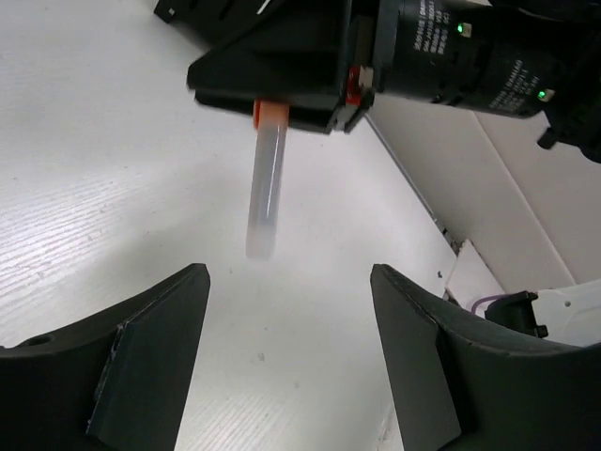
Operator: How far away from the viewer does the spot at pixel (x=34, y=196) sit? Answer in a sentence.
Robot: Its depth is about 26.3cm.
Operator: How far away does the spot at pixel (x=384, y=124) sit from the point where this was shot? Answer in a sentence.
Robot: It's 73.7cm away.
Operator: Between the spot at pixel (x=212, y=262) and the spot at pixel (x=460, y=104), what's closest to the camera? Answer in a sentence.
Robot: That's the spot at pixel (x=460, y=104).
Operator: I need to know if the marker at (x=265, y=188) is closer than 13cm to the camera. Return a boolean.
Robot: false
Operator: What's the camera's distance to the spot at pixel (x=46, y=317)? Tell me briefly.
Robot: Maybe 23.9cm.
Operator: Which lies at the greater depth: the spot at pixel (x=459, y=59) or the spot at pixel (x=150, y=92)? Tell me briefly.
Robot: Looks like the spot at pixel (x=150, y=92).
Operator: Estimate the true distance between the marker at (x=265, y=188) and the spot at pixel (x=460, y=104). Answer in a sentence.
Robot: That's roughly 12.5cm.
